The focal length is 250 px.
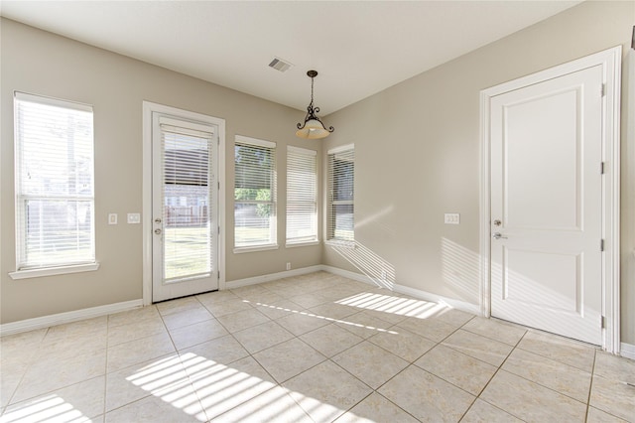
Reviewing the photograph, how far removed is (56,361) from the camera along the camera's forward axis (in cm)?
202

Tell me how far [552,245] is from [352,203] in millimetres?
2745

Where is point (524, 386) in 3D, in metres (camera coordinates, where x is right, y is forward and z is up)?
(1.46, 1.74, -1.23)

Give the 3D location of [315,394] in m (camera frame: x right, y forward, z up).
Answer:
(-0.02, 1.67, -1.24)

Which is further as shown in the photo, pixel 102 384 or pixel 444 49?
pixel 444 49

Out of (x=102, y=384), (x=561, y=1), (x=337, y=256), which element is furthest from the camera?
(x=337, y=256)

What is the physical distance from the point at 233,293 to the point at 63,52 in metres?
3.48

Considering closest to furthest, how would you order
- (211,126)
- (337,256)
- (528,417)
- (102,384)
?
(528,417), (102,384), (211,126), (337,256)

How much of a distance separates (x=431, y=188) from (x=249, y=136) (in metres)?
2.92

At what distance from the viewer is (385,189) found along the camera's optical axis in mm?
3934

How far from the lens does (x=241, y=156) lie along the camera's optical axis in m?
4.05

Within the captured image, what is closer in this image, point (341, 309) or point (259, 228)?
point (341, 309)

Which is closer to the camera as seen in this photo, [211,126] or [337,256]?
[211,126]

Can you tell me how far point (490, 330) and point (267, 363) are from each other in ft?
7.46

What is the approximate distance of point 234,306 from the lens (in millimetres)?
3191

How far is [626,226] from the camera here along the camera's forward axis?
2088mm

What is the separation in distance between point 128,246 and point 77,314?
846mm

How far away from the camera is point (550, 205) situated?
2.46 m

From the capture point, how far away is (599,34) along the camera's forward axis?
86.4 inches

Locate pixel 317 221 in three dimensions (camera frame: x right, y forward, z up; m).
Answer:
(-0.01, 5.05, -0.21)

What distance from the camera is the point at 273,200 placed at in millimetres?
4434

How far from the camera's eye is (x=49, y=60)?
2646 millimetres

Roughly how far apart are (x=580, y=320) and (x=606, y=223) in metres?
0.91
